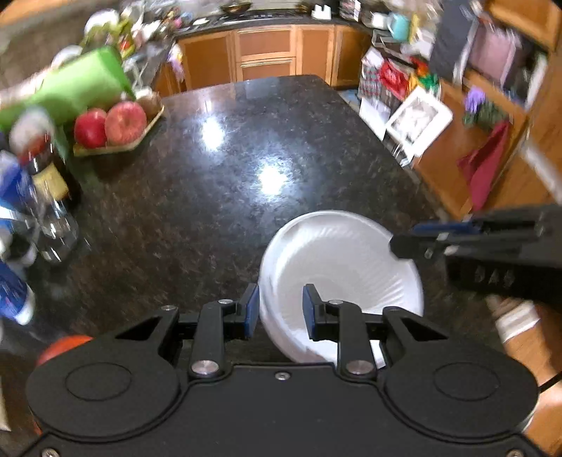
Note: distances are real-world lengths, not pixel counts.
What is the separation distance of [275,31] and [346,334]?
251.4 cm

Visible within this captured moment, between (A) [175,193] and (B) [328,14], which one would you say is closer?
(A) [175,193]

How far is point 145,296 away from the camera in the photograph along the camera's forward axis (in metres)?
0.239

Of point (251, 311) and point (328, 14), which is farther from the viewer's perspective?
point (328, 14)

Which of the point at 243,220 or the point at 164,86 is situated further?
the point at 164,86

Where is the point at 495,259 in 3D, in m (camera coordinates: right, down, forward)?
(0.098, 0.013, 0.093)

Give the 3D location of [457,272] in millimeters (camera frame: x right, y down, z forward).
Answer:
(88, 21, 113)

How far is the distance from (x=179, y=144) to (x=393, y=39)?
196.1 centimetres

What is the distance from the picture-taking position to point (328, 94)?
0.493 meters

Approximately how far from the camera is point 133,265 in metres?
0.259

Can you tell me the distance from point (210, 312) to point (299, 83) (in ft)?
1.847

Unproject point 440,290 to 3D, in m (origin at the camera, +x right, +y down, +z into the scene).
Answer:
(0.171, 0.065, 0.251)

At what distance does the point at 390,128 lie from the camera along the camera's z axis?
4.663ft

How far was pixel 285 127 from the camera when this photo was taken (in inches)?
16.26

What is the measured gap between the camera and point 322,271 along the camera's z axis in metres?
0.193

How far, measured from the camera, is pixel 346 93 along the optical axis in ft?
8.153

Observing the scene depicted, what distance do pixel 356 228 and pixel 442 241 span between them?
0.068 m

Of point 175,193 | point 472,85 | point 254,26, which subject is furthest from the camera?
point 254,26

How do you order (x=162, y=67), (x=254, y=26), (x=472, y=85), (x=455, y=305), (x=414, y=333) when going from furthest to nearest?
(x=254, y=26) → (x=162, y=67) → (x=472, y=85) → (x=455, y=305) → (x=414, y=333)

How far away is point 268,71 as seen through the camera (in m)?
2.167

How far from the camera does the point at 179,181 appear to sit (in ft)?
1.102

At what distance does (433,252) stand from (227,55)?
2450 millimetres

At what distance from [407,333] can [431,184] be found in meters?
1.819
